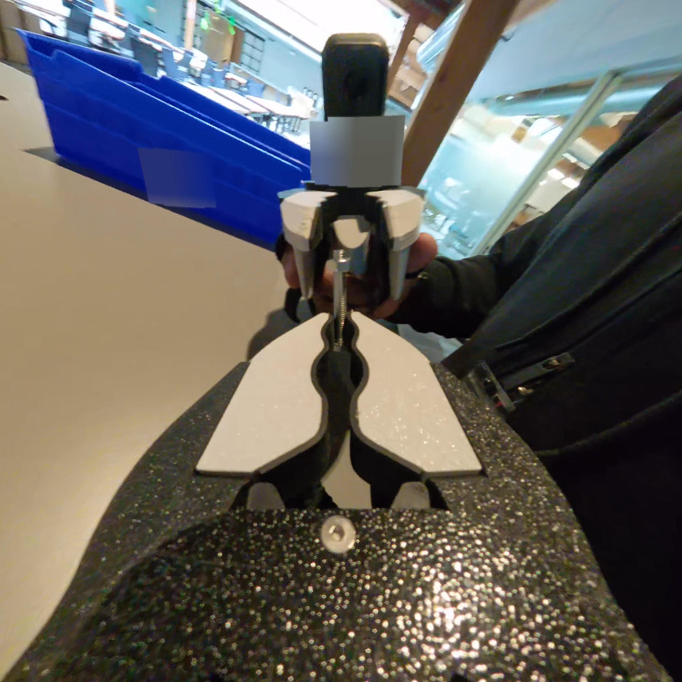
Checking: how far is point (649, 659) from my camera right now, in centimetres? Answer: 4.1
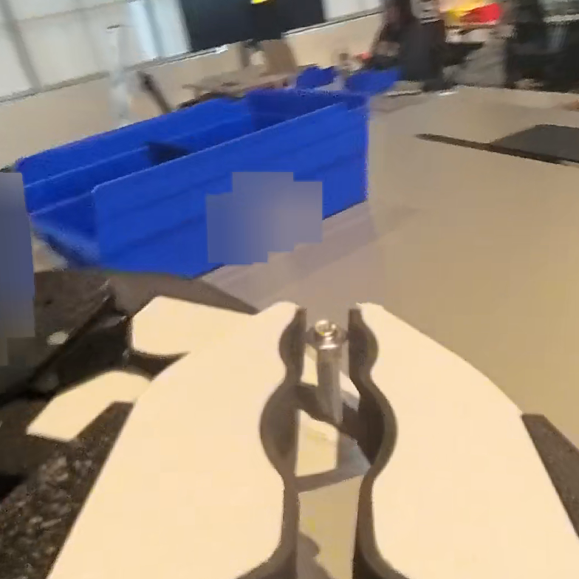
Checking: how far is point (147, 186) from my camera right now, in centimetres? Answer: 46.6
